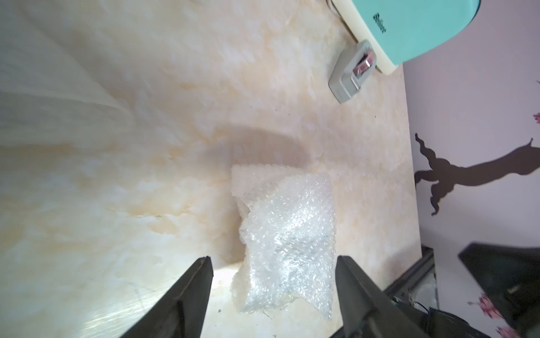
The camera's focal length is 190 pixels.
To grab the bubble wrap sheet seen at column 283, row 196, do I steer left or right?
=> right
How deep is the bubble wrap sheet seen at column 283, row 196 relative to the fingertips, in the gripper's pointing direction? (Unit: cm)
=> 9.3
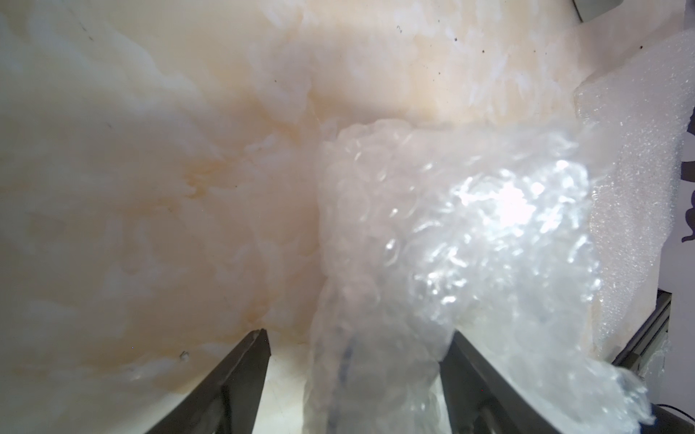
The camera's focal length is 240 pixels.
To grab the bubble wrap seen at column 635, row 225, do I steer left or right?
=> right
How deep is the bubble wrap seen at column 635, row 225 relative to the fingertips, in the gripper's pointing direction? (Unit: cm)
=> 21.8
